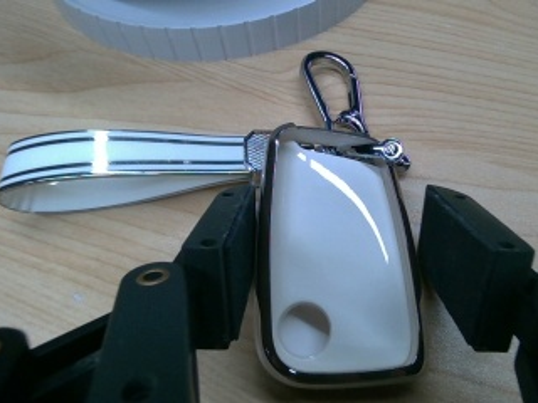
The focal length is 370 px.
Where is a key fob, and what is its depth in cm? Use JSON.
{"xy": [340, 340], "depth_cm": 8.4}
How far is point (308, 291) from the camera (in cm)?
8.8
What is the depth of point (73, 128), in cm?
13.3
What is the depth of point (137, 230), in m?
0.113
